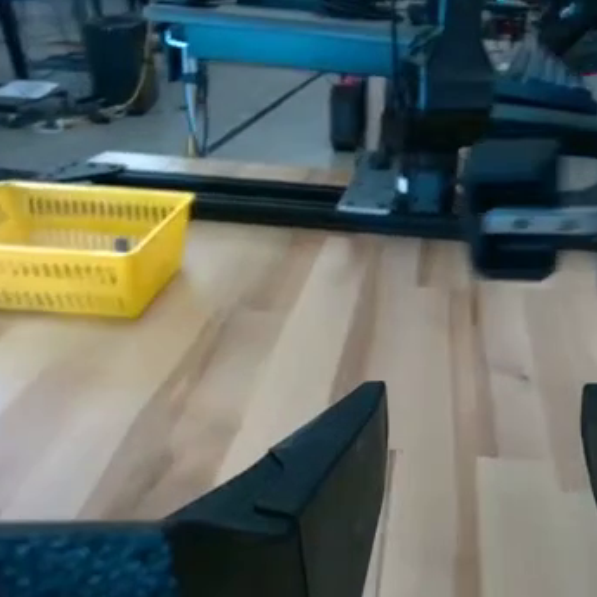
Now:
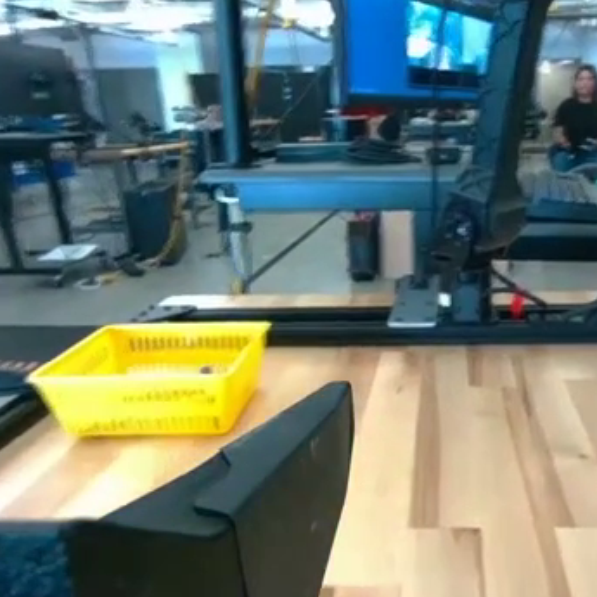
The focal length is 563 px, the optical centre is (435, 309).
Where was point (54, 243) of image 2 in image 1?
[8, 76]
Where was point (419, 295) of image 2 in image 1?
[378, 176]
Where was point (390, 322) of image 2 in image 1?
[339, 205]
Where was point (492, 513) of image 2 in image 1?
[413, 434]
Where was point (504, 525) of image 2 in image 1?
[423, 448]
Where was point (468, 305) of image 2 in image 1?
[426, 193]
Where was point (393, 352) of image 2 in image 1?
[340, 238]
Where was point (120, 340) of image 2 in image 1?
[17, 199]
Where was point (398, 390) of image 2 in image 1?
[338, 282]
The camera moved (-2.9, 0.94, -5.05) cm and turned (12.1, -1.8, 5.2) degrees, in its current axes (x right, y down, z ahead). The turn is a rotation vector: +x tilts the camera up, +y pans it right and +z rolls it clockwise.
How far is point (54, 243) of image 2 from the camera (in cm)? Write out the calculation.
In image 1: (8, 76)
Lens distortion: too large to triangulate
Depth: about 401.0 cm
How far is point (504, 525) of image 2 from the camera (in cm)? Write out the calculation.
In image 1: (423, 448)
Lens distortion: small
Corrected for the turn = (423, 448) rotated by (-12.1, 1.8, -5.2) degrees = (460, 583)
Disparity in y = 583 - 525 = 58 px
Pixels from centre = 583 - 309 = 274 px
Depth = (focal length * move down - pixels from centre * move ahead) / disparity = (563 * 0.94 - 274 * (-5.05)) / 58 = (529.22 - (-1383.7)) / 58 = 1912.92 / 58 = 33.0 cm
